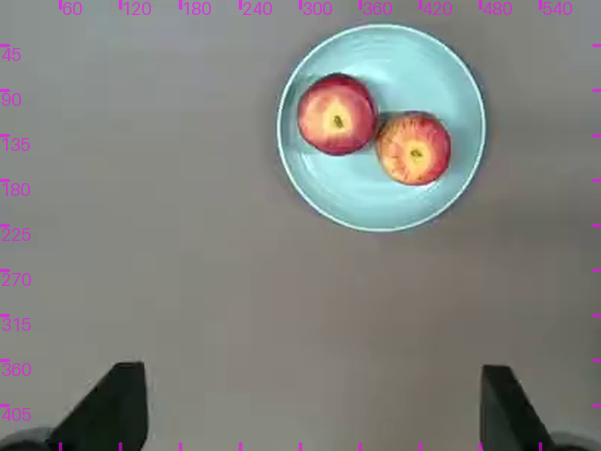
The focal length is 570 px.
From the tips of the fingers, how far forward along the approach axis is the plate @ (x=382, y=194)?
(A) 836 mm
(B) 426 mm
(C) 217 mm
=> (B) 426 mm
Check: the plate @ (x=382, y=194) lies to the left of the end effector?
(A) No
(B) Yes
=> (A) No
